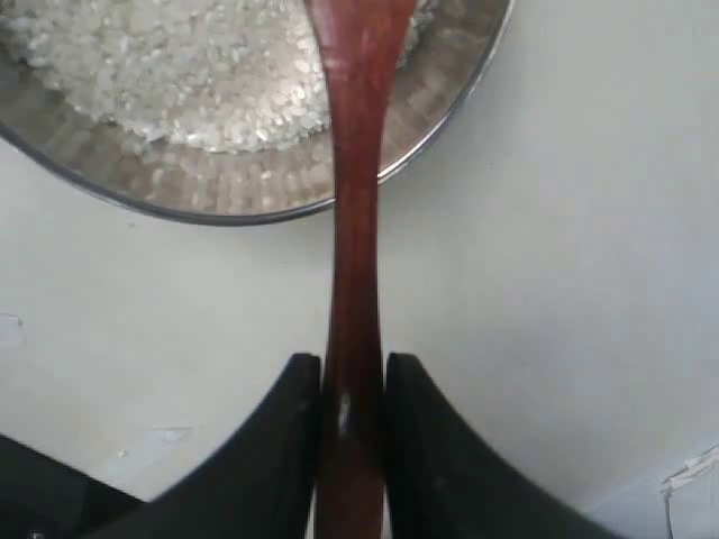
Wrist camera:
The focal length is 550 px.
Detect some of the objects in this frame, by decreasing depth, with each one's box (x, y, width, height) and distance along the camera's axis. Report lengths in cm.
1. metal bowl: [0, 0, 512, 226], 17.0 cm
2. white rice: [0, 0, 329, 153], 15.6 cm

